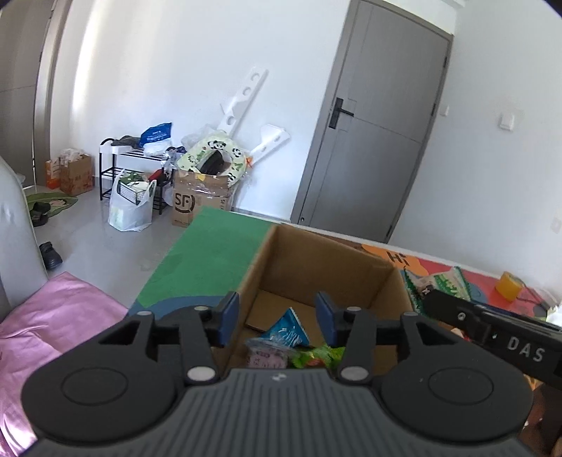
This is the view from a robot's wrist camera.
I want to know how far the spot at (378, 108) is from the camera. The depth is 65.0 in.
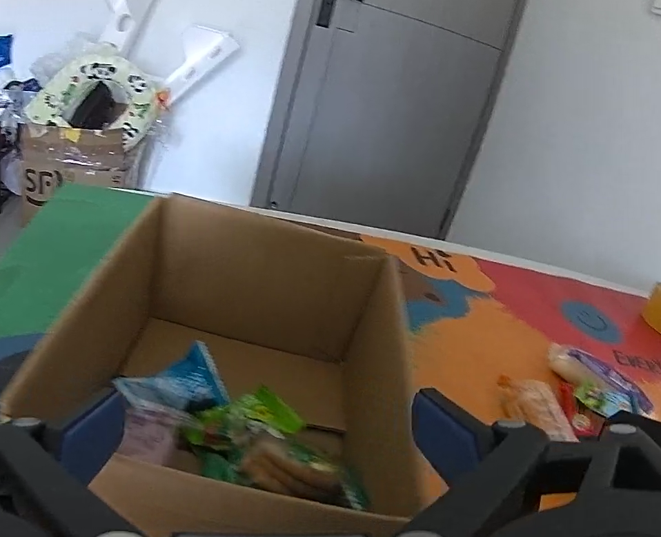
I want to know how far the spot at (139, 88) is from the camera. The depth is 57.6 in.
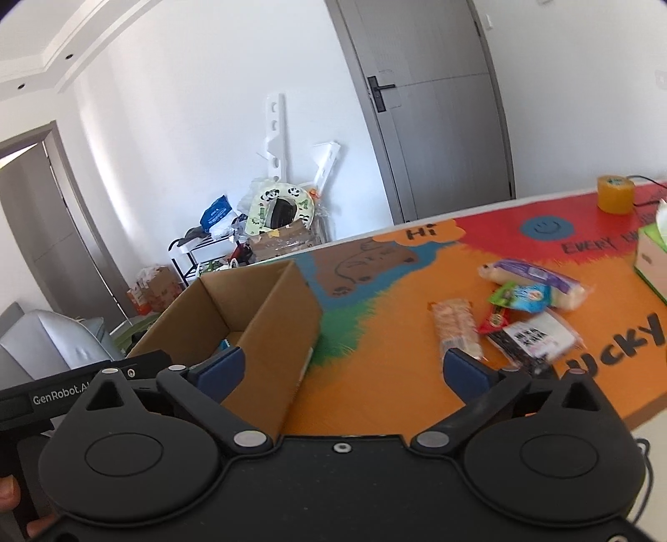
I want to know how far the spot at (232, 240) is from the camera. The depth is 71.1 in.
